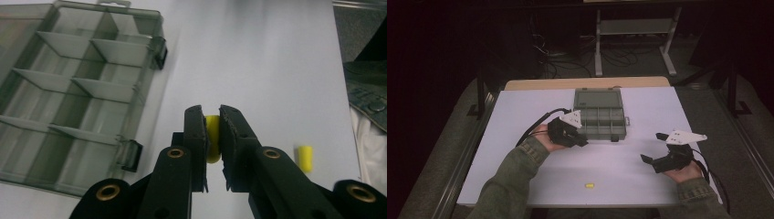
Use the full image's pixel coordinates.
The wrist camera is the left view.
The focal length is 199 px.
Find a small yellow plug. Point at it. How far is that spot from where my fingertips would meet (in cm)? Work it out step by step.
Where the fingertips would meet: pixel (210, 122), depth ≈ 11.4 cm
Small yellow plug: pixel (212, 139), depth ≈ 9.4 cm
Forward = object depth - fingertip depth = 9.4 - 11.4 = -2.0 cm
Right of the fingertips ≈ -0.1 cm
Down from the fingertips ≈ 0.7 cm
Total distance = √(forward² + right² + down²) = √((-2.0)² + (-0.1)² + 0.7²) = 2.1 cm
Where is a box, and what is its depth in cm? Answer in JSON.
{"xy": [141, 91], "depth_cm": 20.3}
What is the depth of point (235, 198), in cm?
18.8
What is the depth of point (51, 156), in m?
0.176
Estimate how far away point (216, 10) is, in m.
0.276
